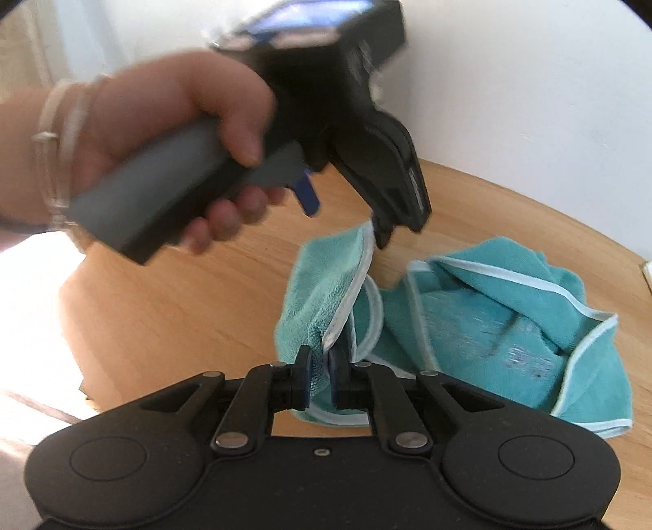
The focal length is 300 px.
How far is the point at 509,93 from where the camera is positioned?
0.238m

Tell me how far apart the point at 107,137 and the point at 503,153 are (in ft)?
1.303

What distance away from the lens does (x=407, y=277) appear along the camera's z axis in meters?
0.251

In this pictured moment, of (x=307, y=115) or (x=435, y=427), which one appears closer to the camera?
(x=435, y=427)

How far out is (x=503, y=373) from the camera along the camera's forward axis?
0.618ft

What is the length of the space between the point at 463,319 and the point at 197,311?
244 mm

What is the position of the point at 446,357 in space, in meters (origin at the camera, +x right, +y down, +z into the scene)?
(0.093, 0.055, 0.205)

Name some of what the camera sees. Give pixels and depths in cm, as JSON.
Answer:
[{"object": "teal towel", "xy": [489, 322], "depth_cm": 21.4}]

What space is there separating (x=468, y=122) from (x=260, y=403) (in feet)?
1.254

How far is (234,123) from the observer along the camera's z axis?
0.102m

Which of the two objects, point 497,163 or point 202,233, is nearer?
point 202,233

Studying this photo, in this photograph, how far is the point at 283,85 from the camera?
0.116 m

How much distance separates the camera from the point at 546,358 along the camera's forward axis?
0.608 feet

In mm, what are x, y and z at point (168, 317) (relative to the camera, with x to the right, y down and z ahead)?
(-161, 35, 280)

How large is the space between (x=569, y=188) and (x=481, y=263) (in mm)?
200

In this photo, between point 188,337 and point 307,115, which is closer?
point 307,115

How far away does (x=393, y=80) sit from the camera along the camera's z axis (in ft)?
1.024

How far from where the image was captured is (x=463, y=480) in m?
0.041
